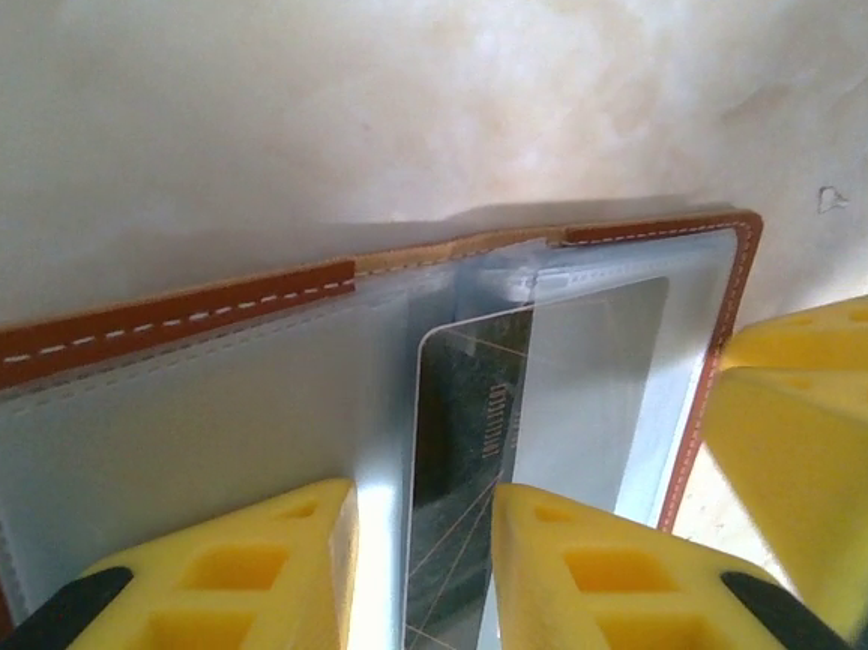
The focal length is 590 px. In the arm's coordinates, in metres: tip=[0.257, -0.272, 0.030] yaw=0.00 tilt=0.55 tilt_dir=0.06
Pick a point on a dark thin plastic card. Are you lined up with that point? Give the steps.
Dark thin plastic card: at (454, 487)
Spot straight below the gripper: (408, 488)
Offset right in the picture ≈ 0.009 m
Offset up in the picture ≈ -0.003 m
Picture right, in the arm's axes = (cos(yaw), sin(yaw)) = (cos(0.00), sin(0.00)) = (1.000, 0.000)
Picture up, in the arm's axes = (-sin(yaw), cos(yaw)) = (0.000, 1.000)
Move = offset right × picture right + offset up × picture up = 0.009 × (1.000, 0.000) + (-0.003) × (0.000, 1.000) = (0.009, -0.003) m
Goal = tip + move = (0.257, -0.272) + (0.009, -0.003) = (0.266, -0.275) m
Distance to move = √(0.009² + (-0.003)²) = 0.009 m
Lined up (within 0.02 m)? 0.009 < 0.02, so yes
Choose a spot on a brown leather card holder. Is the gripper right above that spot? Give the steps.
Brown leather card holder: at (162, 323)
Spot straight below the gripper: (408, 488)
Offset right in the picture ≈ -0.031 m
Offset up in the picture ≈ 0.035 m
Picture right, in the arm's axes = (cos(yaw), sin(yaw)) = (cos(0.00), sin(0.00)) = (1.000, 0.000)
Picture up, in the arm's axes = (-sin(yaw), cos(yaw)) = (0.000, 1.000)
Move = offset right × picture right + offset up × picture up = -0.031 × (1.000, 0.000) + 0.035 × (0.000, 1.000) = (-0.031, 0.035) m
Goal = tip + move = (0.257, -0.272) + (-0.031, 0.035) = (0.226, -0.237) m
Distance to move = √((-0.031)² + 0.035²) = 0.047 m
Lined up (within 0.02 m)? 0.047 ≥ 0.02, so no
